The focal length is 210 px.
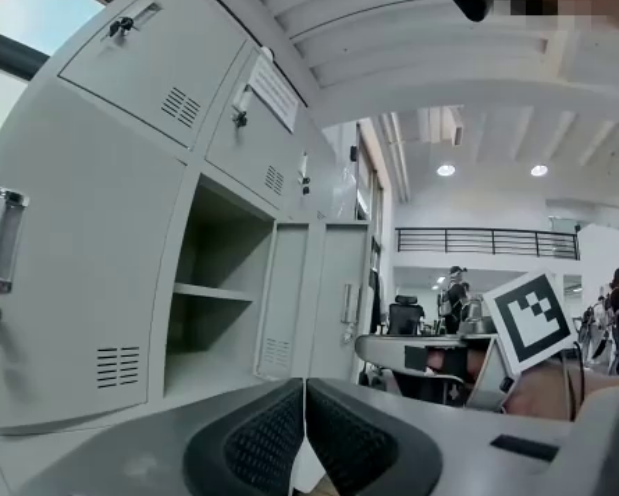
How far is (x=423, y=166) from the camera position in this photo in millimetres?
5599

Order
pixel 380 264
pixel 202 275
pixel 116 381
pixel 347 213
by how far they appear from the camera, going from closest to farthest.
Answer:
pixel 116 381 < pixel 202 275 < pixel 347 213 < pixel 380 264

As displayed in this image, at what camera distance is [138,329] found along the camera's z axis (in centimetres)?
24.6

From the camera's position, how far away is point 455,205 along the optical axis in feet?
18.490

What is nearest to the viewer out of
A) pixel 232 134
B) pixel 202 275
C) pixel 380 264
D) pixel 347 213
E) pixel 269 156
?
pixel 232 134

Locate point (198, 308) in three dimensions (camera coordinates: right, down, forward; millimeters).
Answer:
(-390, 205, 658)

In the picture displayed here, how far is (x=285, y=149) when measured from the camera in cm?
61.3

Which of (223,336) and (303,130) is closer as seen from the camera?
(223,336)

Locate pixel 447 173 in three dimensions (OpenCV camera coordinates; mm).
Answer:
(3810, -2151, 5278)

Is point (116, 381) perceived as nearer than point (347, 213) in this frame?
Yes

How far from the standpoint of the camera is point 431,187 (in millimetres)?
6079

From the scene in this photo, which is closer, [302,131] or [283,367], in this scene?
[283,367]

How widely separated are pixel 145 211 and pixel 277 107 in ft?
1.607

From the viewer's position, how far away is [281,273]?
0.535 meters

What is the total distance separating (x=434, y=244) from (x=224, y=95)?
21.793 ft

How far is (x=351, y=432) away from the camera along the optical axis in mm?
61

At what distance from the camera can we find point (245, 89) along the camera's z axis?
0.460 meters

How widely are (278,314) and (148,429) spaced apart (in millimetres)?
479

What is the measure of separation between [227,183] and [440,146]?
19.753 ft

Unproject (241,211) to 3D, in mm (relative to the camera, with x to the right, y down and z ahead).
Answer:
(-182, -102, 551)

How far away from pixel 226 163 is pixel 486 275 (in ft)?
22.310

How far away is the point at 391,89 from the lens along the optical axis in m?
1.342

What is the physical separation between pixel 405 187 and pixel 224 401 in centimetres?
705.4
